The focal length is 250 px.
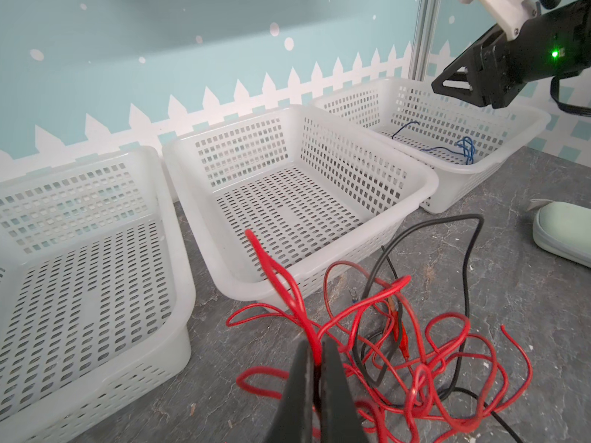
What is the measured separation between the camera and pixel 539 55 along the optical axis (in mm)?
218

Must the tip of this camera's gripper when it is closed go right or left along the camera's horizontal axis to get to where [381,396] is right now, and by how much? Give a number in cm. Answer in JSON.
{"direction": "right", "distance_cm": 7.1}

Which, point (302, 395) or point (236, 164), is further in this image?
point (236, 164)

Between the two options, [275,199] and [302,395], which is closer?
[302,395]

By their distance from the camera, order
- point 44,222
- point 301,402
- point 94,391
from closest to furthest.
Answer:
point 301,402
point 94,391
point 44,222

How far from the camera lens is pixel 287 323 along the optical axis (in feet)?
0.938

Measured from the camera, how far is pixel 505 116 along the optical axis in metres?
0.403

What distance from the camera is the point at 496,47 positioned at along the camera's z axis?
0.751 ft

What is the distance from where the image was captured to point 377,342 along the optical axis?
0.823 ft

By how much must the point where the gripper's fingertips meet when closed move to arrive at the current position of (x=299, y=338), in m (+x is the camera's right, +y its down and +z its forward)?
(-0.001, 0.070, 0.177)

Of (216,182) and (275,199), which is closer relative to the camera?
(275,199)

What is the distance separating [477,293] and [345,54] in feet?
1.730

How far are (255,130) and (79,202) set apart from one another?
0.292 meters

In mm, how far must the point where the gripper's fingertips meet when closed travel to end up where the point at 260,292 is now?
102

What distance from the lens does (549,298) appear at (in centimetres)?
26.3

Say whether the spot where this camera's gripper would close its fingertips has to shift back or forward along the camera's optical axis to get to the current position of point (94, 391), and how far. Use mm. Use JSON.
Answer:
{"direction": "forward", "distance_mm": 67}

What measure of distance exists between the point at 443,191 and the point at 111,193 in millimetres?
500

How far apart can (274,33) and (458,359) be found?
548mm

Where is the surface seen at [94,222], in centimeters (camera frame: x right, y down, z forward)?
(-31.3, 0.1, 41.5)

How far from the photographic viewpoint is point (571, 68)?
208 mm

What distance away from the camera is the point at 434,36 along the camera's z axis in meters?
0.605

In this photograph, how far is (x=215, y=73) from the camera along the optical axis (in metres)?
0.448

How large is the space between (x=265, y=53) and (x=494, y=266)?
0.503m

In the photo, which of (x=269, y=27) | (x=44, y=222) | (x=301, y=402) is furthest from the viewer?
(x=269, y=27)

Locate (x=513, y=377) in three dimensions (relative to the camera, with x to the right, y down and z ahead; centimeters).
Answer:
(20.3, 13.5, 21.9)

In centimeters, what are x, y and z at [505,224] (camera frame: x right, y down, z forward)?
(31.4, 0.4, 34.8)

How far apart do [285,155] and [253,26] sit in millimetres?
218
